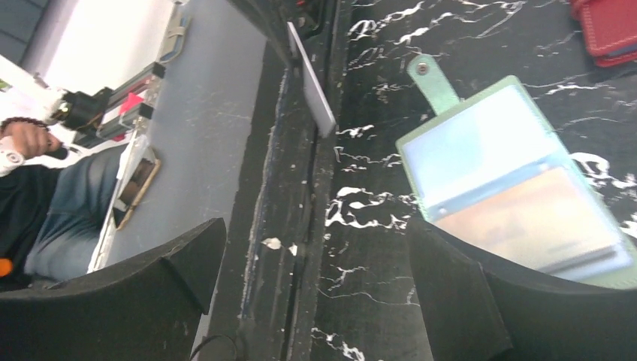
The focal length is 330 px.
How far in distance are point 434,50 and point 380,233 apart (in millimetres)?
178

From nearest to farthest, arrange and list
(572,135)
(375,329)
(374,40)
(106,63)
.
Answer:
(572,135) < (375,329) < (374,40) < (106,63)

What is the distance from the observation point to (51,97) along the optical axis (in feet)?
2.770

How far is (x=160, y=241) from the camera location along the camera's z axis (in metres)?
0.523

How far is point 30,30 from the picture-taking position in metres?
1.750

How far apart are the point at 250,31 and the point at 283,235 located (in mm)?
376

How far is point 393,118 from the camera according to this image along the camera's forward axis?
309 mm

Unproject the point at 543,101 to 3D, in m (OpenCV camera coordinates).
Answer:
(0.161, -0.059, 0.231)

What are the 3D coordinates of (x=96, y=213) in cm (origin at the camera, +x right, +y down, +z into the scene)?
(-65.5, 8.6, 95.0)

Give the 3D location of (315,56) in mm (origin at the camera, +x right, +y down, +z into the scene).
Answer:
(-4, -164, 419)

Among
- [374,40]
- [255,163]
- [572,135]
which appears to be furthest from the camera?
[255,163]

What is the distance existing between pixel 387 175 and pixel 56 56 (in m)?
2.307

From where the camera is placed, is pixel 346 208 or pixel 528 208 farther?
pixel 346 208

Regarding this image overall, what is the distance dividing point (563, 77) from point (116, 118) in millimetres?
908

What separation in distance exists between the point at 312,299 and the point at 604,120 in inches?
10.27

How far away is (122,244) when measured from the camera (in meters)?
0.617

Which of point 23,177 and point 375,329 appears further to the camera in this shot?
point 23,177

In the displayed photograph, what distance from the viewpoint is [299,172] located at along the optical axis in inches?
14.72

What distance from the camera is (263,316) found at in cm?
34.0

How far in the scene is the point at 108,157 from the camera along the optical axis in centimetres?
95.1

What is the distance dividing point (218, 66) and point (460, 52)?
44.6cm

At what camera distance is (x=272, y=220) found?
37.6cm
